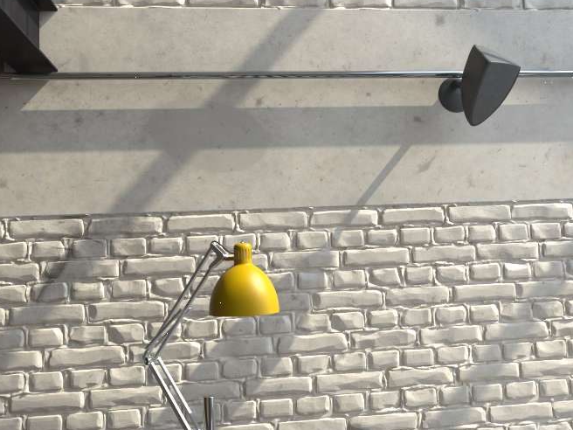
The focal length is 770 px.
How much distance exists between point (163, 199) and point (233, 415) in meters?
0.83

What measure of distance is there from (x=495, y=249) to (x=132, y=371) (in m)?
1.45

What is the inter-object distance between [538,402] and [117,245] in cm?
173

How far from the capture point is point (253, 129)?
2.95 m

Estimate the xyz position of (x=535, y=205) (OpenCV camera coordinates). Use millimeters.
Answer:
(998, -36, 3048)

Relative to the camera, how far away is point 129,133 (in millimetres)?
2899

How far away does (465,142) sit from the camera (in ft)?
9.92

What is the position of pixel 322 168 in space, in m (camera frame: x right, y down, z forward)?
(0.14, -0.18, 2.97)

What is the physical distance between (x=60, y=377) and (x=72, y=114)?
95cm

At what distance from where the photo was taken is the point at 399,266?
9.80 ft

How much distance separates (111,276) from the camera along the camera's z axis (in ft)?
9.47

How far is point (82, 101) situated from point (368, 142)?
109 cm

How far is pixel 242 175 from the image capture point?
2.93m

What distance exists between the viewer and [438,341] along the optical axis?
300cm

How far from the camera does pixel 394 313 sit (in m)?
2.97

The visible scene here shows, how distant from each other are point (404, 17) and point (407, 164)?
1.94 ft

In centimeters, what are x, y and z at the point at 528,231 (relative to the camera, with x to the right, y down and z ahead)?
(96, 6, 304)

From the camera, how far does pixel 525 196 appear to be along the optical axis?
9.98 feet
